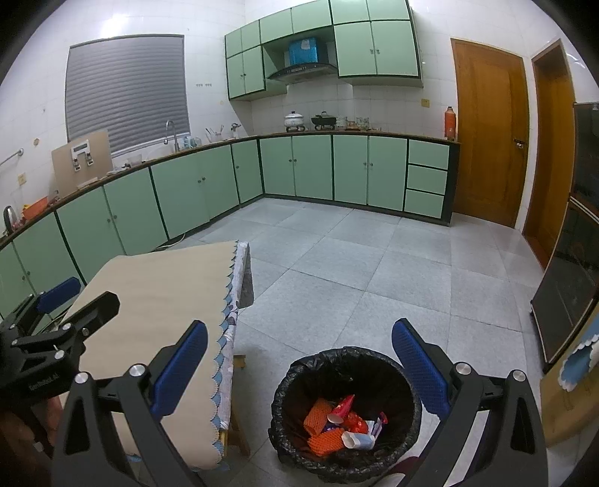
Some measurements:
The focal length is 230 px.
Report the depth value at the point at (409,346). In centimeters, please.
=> 9.7
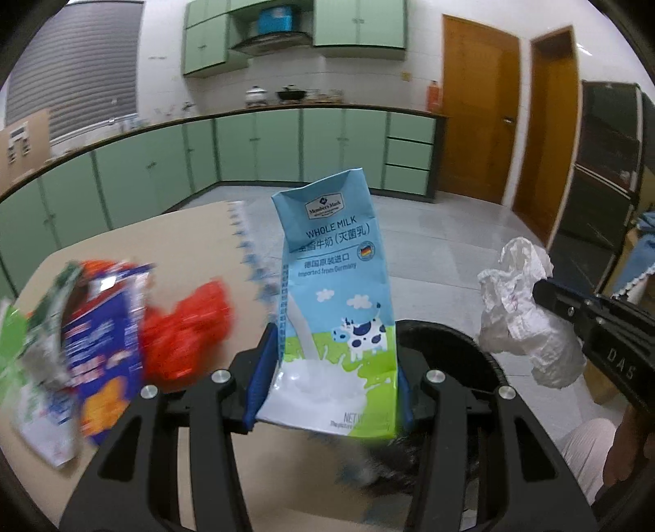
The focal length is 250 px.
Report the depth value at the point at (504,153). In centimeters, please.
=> 208.0
